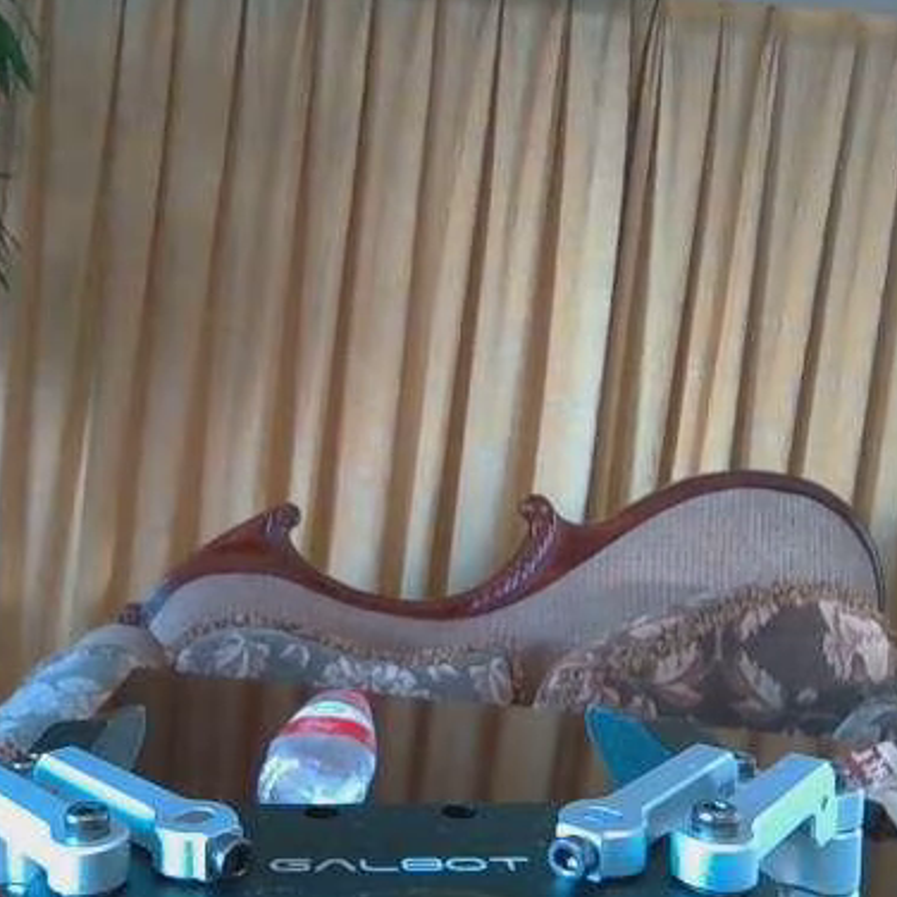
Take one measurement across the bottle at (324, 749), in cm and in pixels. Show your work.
True size ≈ 7.7 cm
Opposite edges: (265, 749), (378, 749)
Apparent size = 378 - 265 = 113 px
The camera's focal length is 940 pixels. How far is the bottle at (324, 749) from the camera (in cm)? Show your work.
Distance = focal length × true size / apparent size = 940 × 7.7 / 113 = 64.1 cm
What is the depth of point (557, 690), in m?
1.854
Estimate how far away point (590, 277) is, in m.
2.590
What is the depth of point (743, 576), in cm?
203.1
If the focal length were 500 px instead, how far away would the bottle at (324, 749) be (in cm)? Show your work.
Distance = focal length × true size / apparent size = 500 × 7.7 / 113 = 34.1 cm
